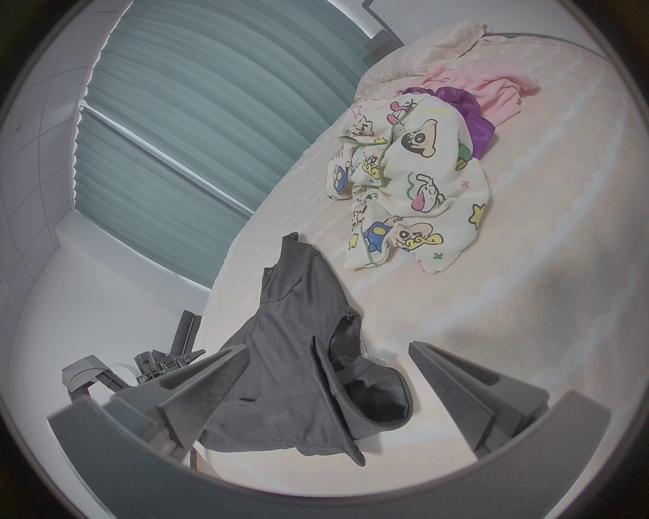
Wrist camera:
In terms of distance from the camera, does the spot at pixel column 343, row 339 exceed the spot at pixel column 326, row 118? (yes/no) No.
How much further from the lens than the spot at pixel column 236, row 365 is the spot at pixel column 201, row 275? 212.1 cm.
Now determine: the spot at pixel column 200, row 216 or the spot at pixel column 220, row 130, which is farther from the camera? The spot at pixel column 200, row 216.
what is distance of the spot at pixel column 196, row 170 to the camera 125.8 cm.
Give an estimate of the distance between the spot at pixel column 201, row 275 and the spot at pixel column 326, row 118. 245.9 cm.
Let me check the distance from the spot at pixel column 236, row 365 to the spot at pixel column 343, row 339. 12.0 cm.
Estimate, in the real 3D scene, the distance from the spot at pixel column 200, row 216 to the spot at pixel column 196, row 170. 49.7 cm.
